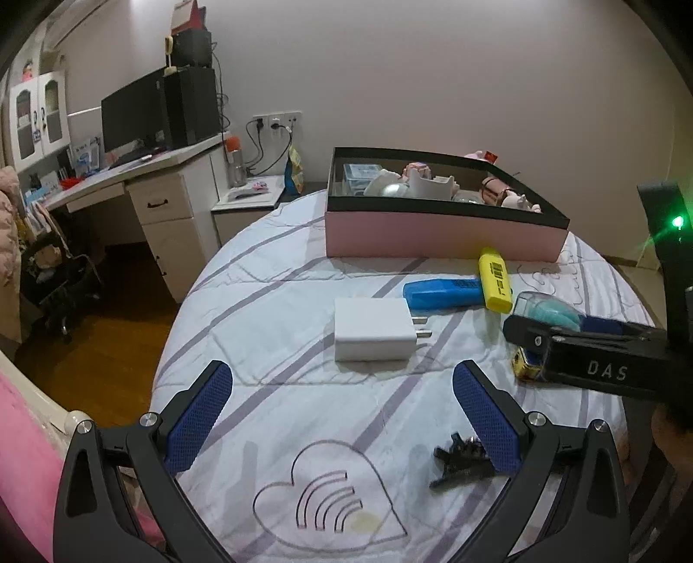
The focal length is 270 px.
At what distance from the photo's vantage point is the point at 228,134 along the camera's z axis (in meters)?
1.10

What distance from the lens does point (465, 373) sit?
0.314 ft

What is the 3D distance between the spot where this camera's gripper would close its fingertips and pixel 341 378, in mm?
28

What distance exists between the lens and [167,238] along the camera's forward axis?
958mm

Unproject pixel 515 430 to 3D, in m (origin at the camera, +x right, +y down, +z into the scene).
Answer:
(0.052, 0.043, 0.058)

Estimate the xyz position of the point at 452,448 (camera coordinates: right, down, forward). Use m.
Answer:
(0.056, 0.081, 0.107)

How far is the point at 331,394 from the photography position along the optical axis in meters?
0.14

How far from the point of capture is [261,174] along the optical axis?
1.30 metres

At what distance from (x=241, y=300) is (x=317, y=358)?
82 mm

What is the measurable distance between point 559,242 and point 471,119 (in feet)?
4.14

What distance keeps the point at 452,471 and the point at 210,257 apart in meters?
1.19

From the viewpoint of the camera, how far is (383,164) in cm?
40.3

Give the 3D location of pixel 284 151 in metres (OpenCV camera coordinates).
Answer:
(-0.283, -0.682, 1.222)

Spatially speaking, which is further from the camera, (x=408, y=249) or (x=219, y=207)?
(x=219, y=207)

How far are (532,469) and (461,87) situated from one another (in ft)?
4.97

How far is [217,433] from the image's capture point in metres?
0.12

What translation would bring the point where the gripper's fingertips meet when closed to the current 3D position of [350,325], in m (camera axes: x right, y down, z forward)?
(0.006, -0.011, 0.029)

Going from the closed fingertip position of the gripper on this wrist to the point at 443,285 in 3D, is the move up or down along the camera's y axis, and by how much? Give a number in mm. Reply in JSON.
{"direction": "up", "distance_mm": 35}

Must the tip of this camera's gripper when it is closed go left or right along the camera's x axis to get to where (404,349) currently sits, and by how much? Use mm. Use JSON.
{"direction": "right", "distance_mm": 39}

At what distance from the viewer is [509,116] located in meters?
1.03

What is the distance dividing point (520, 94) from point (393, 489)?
5.662 feet

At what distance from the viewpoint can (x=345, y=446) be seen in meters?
0.12

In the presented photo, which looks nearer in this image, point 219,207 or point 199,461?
point 199,461

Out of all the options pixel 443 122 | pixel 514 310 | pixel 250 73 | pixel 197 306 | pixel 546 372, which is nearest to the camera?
pixel 546 372

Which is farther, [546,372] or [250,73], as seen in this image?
[250,73]

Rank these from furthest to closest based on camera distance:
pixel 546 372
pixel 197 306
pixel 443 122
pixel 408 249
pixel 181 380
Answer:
1. pixel 443 122
2. pixel 408 249
3. pixel 197 306
4. pixel 181 380
5. pixel 546 372

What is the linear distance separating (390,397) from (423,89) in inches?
55.05
